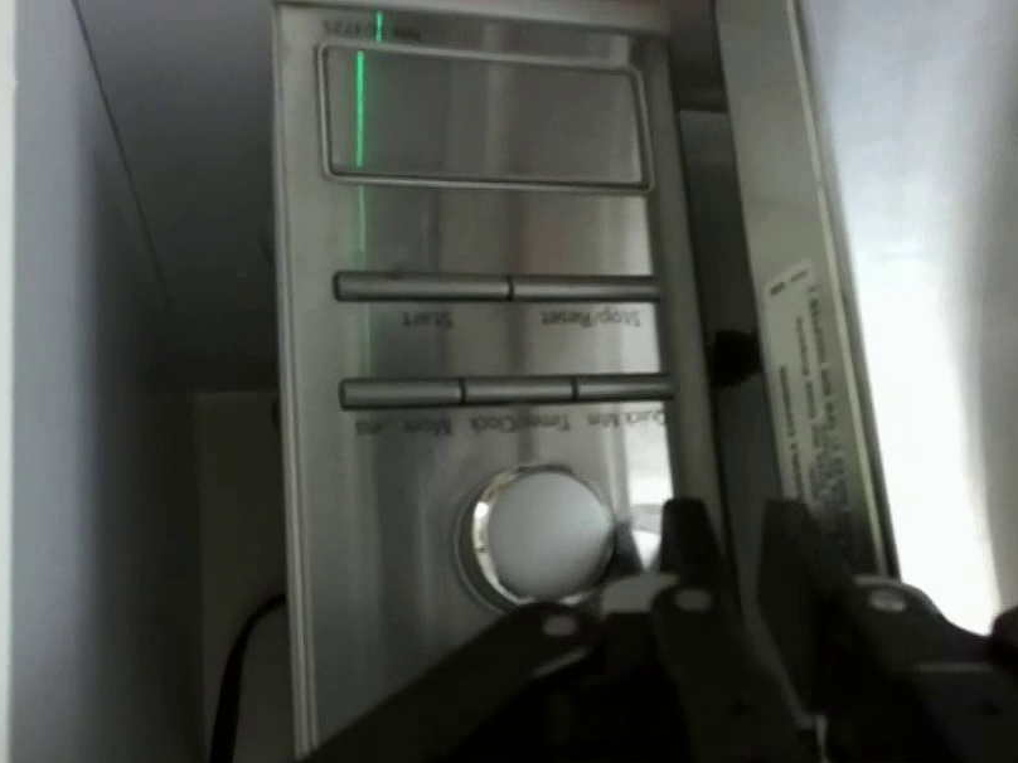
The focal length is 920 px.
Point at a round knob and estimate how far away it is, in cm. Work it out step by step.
Location: (539, 524)
Endpoints: (464, 539), (613, 529)
Size in the image = √((613 − 464)² + (539 − 529)²) = 149 px
True size ≈ 2.8 cm
Depth = focal length × true size ÷ size in the image = 920 × 2.8 ÷ 149 = 17.3 cm
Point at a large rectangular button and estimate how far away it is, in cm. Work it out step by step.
Location: (534, 287)
Endpoints: (513, 288), (659, 288)
Size in the image = 659 − 513 = 146 px
True size ≈ 3.2 cm
Depth = focal length × true size ÷ size in the image = 920 × 3.2 ÷ 146 = 20.2 cm
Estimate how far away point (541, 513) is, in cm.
16.9
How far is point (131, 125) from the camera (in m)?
0.259
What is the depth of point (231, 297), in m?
0.380
